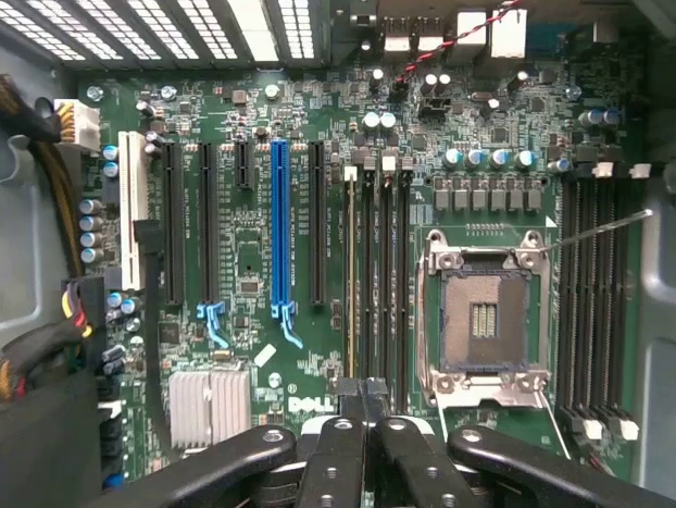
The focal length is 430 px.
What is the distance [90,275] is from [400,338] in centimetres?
18.1

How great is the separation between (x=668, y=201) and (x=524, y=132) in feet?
0.28

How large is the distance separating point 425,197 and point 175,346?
16.9 cm

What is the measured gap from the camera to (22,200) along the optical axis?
0.691ft

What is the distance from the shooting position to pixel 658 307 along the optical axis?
0.23m

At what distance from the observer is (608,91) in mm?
244

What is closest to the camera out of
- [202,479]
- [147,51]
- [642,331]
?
[202,479]

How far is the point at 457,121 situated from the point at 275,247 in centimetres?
12.5

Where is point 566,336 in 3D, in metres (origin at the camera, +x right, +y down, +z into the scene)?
(0.132, 0.048, 0.245)

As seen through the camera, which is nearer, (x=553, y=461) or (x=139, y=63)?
(x=553, y=461)

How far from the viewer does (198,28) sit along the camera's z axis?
19.6 centimetres

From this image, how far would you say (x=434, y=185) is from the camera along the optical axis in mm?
244

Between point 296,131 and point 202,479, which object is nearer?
point 202,479

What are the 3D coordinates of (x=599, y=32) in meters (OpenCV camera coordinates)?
(0.134, -0.114, 0.218)

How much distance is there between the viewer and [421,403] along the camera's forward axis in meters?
0.25

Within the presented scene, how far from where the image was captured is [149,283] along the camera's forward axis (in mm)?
233

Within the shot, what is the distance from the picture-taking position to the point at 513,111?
0.800 ft
